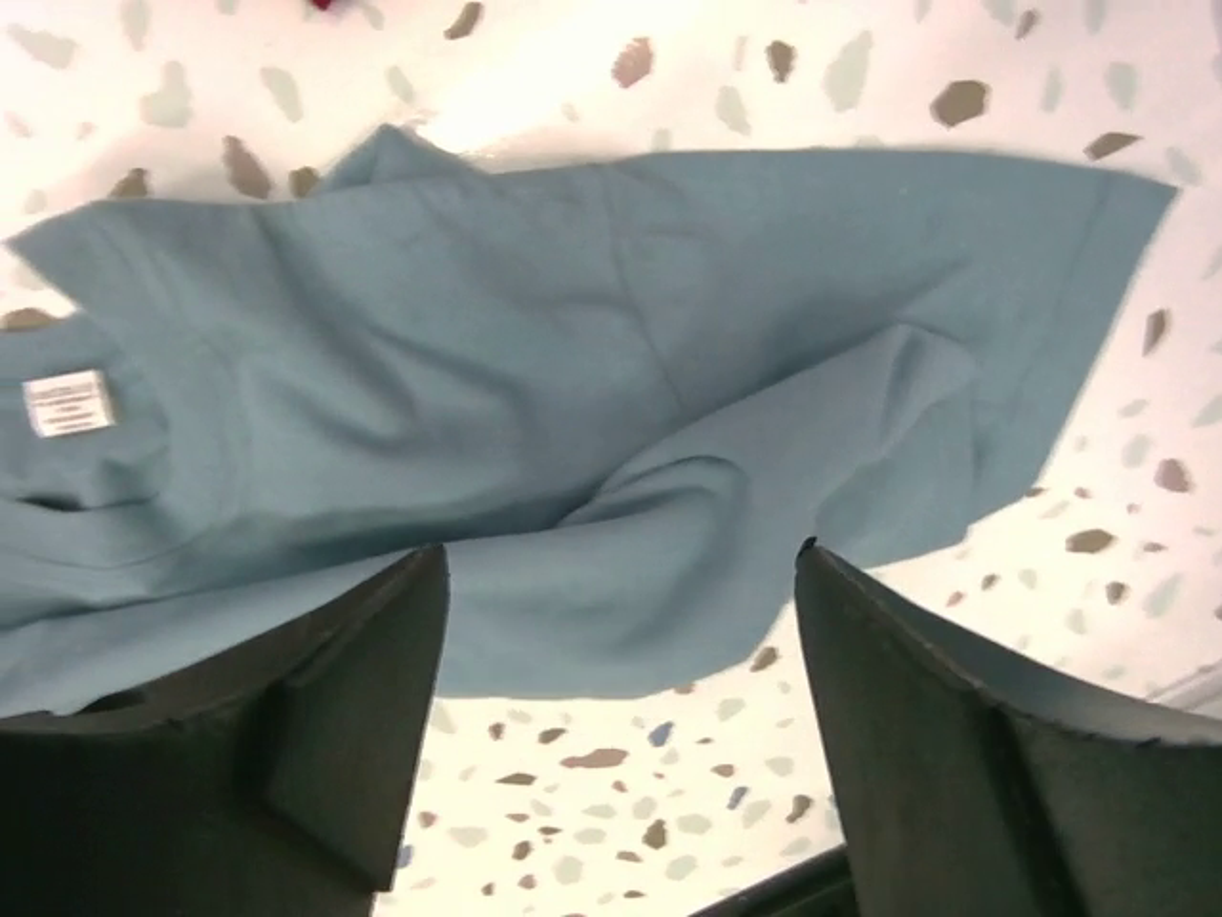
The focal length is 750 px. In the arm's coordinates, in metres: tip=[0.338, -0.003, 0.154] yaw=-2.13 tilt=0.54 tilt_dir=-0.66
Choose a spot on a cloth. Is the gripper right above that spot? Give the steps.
Cloth: pixel (617, 381)
Where the gripper would land: (600, 389)
Offset right in the image: about 0.006 m
Offset up in the image: about 0.003 m
Image right, in the arm's axes = (cos(yaw), sin(yaw)) = (cos(-2.13), sin(-2.13)) = (-0.531, -0.848)
Image up, in the arm's axes = (-sin(yaw), cos(yaw)) = (0.848, -0.531)
Move = offset right * image right + offset up * image up = 0.006 * (-0.531, -0.848) + 0.003 * (0.848, -0.531) = (-0.001, -0.007) m
Goal = tip + move = (0.338, -0.003) + (-0.001, -0.007) = (0.337, -0.010) m
Distance to move = sqrt((-0.001)^2 + (-0.007)^2) = 0.007 m
Lined up (within 0.02 m)? 0.007 < 0.02, so yes
